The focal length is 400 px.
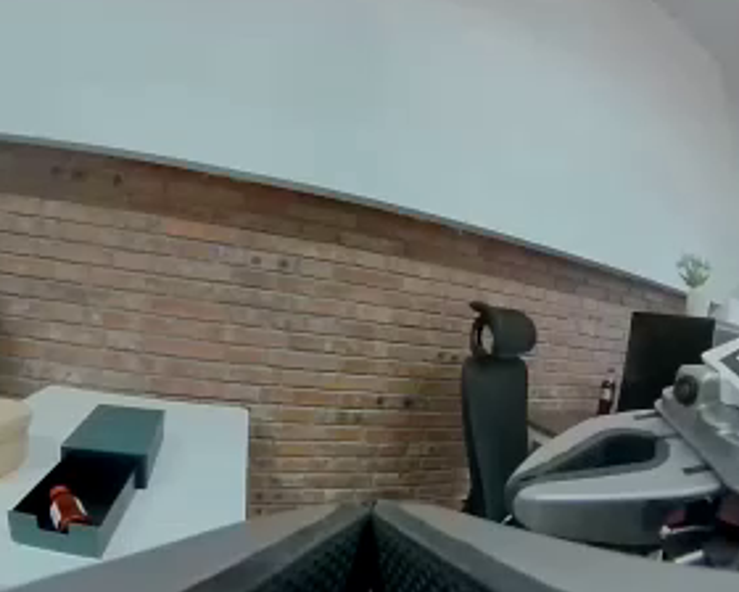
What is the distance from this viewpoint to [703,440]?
17.3 cm

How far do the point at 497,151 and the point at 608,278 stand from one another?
0.911m

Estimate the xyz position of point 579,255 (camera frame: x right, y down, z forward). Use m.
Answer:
(0.846, -0.167, 1.502)

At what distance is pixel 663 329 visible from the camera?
130.1 cm

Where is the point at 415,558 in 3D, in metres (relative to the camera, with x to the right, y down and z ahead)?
(0.011, 0.061, 0.082)

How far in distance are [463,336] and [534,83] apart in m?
1.038

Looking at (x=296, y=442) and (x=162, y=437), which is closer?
(x=162, y=437)

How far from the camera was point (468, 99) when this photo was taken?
129.9 centimetres

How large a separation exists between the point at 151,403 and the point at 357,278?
74.9 cm

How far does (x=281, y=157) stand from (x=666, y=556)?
114.5cm

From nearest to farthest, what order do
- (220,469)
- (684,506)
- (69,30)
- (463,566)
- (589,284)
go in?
1. (463,566)
2. (684,506)
3. (220,469)
4. (69,30)
5. (589,284)

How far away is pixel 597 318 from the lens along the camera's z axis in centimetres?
173.5

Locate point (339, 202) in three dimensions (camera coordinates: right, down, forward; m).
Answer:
(-0.099, -0.310, 1.289)

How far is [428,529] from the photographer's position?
0.089 m

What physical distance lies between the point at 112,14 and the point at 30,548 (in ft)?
4.275

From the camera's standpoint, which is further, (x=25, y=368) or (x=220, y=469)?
(x=25, y=368)

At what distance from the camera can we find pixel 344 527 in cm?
9.1

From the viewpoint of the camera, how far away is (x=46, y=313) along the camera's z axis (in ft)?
3.231

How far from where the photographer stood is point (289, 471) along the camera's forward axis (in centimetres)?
124.8

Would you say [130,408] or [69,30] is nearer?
[130,408]

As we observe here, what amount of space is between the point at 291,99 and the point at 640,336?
150.5 cm

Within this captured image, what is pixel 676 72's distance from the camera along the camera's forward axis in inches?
70.84

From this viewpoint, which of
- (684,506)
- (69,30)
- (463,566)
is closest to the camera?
(463,566)
